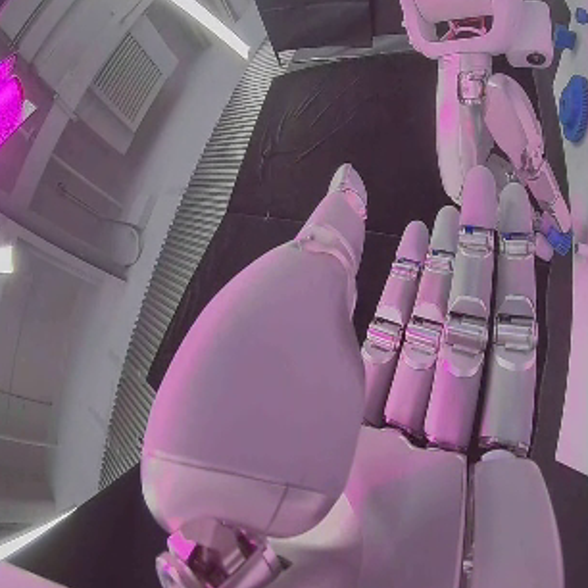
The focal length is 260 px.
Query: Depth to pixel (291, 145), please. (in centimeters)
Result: 114.5 centimeters
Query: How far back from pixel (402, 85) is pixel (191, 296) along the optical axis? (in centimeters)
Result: 27.3 centimeters
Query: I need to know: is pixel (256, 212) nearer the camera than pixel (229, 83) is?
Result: yes
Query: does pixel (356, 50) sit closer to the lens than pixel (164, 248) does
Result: yes
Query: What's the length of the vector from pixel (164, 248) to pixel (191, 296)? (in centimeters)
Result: 54.3 centimeters
